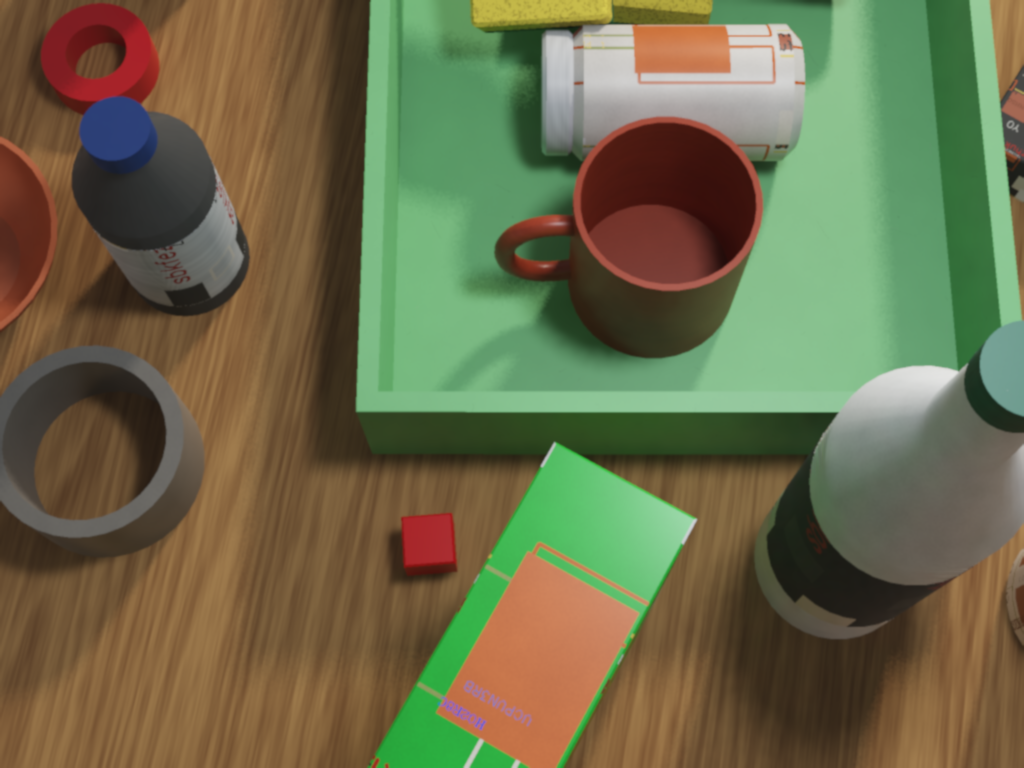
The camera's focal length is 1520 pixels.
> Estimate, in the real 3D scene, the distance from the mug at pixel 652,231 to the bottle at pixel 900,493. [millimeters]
285
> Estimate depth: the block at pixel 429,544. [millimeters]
711
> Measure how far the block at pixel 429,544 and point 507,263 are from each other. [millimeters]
138
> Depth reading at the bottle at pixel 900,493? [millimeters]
522
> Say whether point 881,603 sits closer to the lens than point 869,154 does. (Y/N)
Y
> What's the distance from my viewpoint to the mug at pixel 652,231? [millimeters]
776
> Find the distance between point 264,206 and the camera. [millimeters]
790
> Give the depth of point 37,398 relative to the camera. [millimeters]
726
